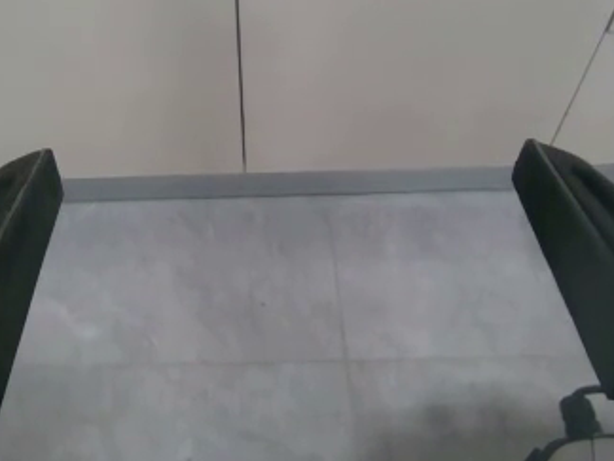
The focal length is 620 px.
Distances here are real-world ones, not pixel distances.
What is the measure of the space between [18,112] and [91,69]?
124 mm

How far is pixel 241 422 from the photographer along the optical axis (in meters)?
0.772

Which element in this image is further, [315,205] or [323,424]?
[315,205]

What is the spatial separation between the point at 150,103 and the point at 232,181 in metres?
0.240

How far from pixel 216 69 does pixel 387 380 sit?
1.470ft

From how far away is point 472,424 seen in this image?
0.794 metres

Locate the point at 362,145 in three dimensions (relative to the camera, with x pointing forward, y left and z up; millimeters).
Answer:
(828, -72, 115)

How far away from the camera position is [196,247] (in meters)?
0.920

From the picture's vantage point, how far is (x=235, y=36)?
67.0cm

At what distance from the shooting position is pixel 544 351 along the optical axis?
0.856 meters

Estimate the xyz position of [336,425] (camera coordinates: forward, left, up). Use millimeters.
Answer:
(780, -34, -240)

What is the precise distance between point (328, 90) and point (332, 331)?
32.5cm

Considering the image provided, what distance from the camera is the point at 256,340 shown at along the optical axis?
2.748ft

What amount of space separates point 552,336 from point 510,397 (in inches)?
4.43

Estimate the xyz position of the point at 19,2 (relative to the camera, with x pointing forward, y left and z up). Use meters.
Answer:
(0.607, 0.303, 0.240)

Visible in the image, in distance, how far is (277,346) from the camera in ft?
2.744

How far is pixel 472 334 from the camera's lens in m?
0.863

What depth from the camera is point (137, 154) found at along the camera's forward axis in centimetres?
80.3

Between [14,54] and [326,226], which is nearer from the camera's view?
[14,54]

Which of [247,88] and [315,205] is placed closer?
[247,88]

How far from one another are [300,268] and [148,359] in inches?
9.89
